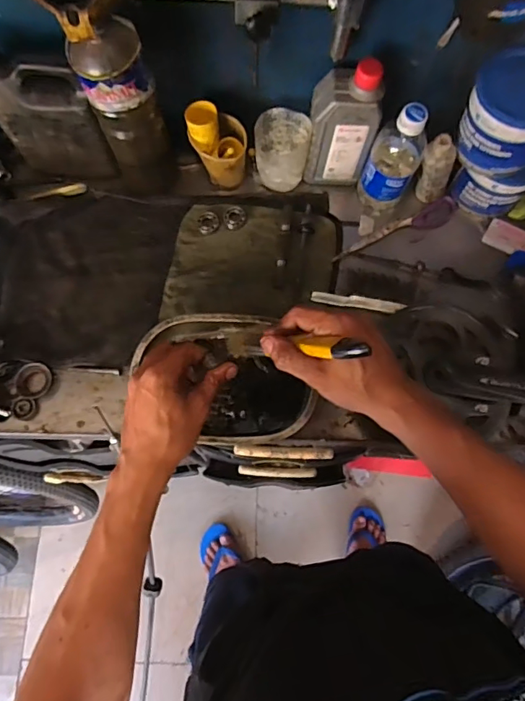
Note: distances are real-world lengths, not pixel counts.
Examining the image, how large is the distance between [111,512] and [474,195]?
60.1cm

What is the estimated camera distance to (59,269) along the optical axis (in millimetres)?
656

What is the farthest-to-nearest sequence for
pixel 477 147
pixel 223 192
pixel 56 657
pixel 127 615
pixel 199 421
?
pixel 223 192, pixel 477 147, pixel 199 421, pixel 127 615, pixel 56 657

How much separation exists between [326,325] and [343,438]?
0.736 ft

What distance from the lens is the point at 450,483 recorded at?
41.4 cm

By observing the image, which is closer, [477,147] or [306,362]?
[306,362]

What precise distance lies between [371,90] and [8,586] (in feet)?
4.780

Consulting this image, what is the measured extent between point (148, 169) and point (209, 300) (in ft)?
0.611

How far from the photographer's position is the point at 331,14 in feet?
1.647

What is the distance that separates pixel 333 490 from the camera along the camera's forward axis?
55.92 inches

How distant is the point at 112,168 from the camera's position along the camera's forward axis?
0.654m

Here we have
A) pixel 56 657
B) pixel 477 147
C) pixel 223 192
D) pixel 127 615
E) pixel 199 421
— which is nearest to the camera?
pixel 56 657

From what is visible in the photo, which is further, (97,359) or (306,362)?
(97,359)

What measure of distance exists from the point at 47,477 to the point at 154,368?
1.862 ft

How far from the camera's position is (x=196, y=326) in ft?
2.002

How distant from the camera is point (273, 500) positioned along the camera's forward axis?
1.403 metres

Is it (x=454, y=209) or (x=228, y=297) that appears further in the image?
(x=454, y=209)

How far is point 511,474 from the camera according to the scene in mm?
394

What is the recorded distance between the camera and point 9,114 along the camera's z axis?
0.575m

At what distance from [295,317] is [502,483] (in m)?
0.219

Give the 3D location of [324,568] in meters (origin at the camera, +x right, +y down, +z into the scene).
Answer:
(0.068, 0.239, 0.534)

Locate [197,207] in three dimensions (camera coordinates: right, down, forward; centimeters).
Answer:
(-9.0, -19.9, 68.0)

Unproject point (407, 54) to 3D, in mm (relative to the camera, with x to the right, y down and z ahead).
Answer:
(167, -341, 562)
